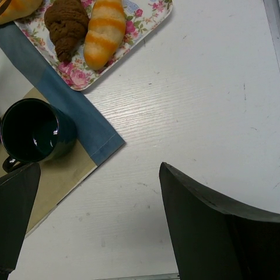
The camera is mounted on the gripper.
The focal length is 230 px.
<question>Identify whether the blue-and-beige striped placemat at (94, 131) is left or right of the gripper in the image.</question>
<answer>left</answer>
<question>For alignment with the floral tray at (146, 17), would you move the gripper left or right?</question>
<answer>right</answer>
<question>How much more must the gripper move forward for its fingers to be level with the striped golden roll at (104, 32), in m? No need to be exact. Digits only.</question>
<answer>0.27</answer>
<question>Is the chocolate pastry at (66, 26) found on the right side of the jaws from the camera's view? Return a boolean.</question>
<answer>false</answer>
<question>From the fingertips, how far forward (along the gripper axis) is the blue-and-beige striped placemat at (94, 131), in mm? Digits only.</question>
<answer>168</answer>
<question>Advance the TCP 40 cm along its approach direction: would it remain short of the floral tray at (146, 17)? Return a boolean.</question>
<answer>false</answer>
